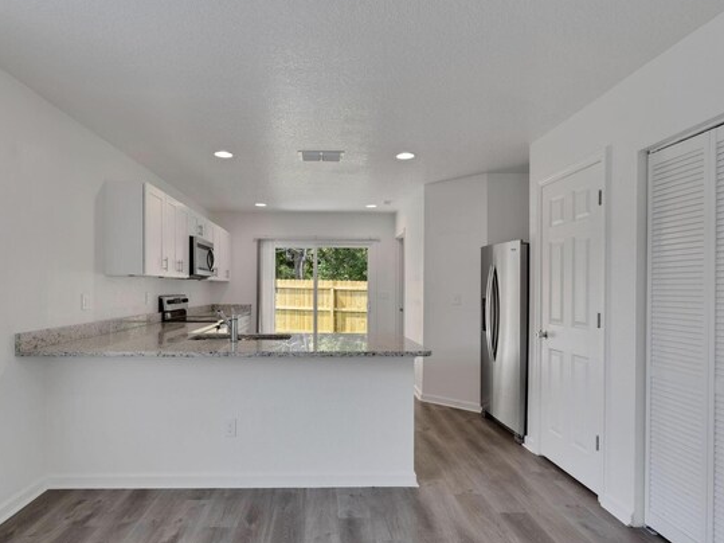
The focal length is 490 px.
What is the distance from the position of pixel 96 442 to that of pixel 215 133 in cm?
214

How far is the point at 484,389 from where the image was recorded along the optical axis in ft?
15.3

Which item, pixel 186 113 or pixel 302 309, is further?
pixel 302 309

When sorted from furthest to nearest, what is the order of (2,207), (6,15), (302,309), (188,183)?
1. (302,309)
2. (188,183)
3. (2,207)
4. (6,15)

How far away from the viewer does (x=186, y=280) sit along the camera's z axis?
5.68 meters

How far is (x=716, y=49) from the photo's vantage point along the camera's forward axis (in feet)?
6.54

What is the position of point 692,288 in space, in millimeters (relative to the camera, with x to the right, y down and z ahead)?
(1473, 75, 2179)

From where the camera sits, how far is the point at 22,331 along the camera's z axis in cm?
266

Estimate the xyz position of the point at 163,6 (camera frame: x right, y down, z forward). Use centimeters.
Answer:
(-77, -103, 187)

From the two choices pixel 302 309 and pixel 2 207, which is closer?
pixel 2 207

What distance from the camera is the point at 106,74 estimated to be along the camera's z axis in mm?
2481

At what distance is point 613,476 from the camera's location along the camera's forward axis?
266 cm

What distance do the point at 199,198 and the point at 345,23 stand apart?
14.6 ft

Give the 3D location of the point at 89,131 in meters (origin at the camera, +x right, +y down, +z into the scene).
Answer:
(-1.90, -0.98, 3.38)

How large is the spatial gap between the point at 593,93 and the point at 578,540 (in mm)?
2353

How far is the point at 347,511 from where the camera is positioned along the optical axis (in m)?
2.68

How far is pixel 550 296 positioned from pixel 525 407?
1013 millimetres

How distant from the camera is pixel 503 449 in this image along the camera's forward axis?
3.70 metres

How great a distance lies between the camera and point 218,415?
2991 mm

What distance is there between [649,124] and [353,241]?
502cm

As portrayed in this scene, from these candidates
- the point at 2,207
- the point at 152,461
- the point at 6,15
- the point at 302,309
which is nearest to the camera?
the point at 6,15

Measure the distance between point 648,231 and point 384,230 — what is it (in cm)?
483

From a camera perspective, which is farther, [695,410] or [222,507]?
[222,507]
